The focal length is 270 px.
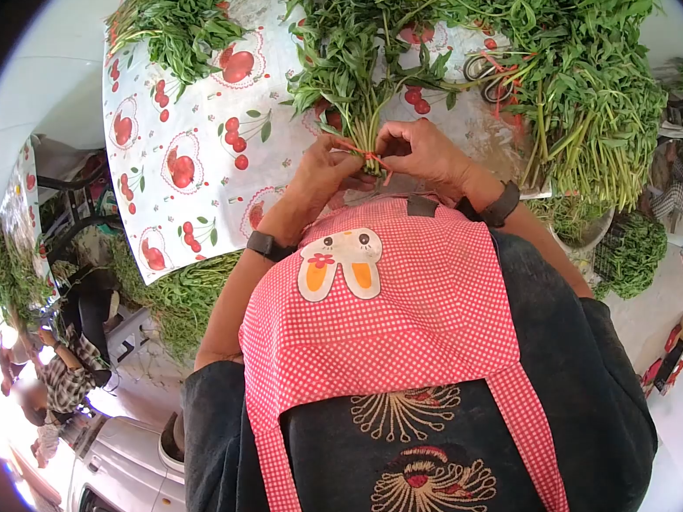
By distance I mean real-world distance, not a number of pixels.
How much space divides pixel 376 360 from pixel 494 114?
1.385 ft

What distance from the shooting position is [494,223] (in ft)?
0.92

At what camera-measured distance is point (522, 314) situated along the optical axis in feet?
0.52

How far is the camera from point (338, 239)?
219 millimetres

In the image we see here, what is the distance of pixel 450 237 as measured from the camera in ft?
0.67

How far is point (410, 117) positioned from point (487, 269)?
295mm

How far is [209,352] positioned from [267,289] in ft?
0.45

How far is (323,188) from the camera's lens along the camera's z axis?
30.4 cm

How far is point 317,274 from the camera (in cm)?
18.7

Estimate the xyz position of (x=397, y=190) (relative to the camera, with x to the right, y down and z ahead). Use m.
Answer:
(0.085, -0.103, 0.406)

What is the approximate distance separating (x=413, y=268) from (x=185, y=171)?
44.6 centimetres

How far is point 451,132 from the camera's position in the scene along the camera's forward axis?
371mm

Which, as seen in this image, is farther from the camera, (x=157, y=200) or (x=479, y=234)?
(x=157, y=200)

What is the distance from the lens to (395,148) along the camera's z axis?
0.35m

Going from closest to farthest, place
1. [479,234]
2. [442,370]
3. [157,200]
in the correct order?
[442,370], [479,234], [157,200]

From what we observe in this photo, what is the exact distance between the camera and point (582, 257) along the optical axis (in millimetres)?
1288

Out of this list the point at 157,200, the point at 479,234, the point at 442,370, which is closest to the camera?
the point at 442,370

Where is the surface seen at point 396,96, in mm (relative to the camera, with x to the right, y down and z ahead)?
(78, -245, 356)

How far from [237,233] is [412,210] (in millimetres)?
325

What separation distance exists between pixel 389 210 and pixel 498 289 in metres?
0.16

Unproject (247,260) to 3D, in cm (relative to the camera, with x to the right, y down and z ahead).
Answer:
(-10.6, 0.5, 29.3)

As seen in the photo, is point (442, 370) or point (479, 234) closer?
point (442, 370)
